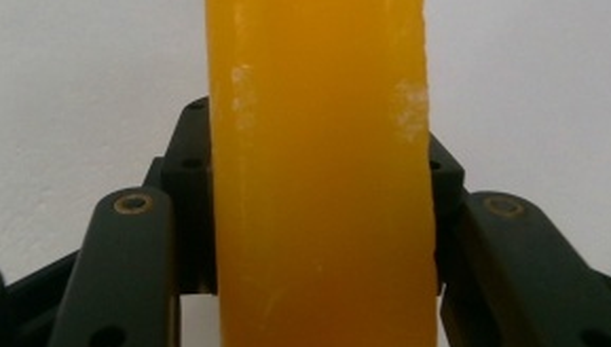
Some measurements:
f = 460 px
Q: How far does pixel x=49, y=7 lie from the point of view of this shot (cm)?
A: About 14.8 cm.
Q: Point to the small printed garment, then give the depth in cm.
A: I'd need a view that shows the small printed garment, and this one doesn't.
Q: Can you see whether pixel x=339, y=335 or pixel x=449, y=13 is farther from the camera?
A: Pixel x=449, y=13.
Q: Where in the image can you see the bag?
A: I can't find the bag in this picture.
Q: How far is it from the orange translucent bar at x=320, y=155 over to pixel x=468, y=70 (cm)?
A: About 11.9 cm.
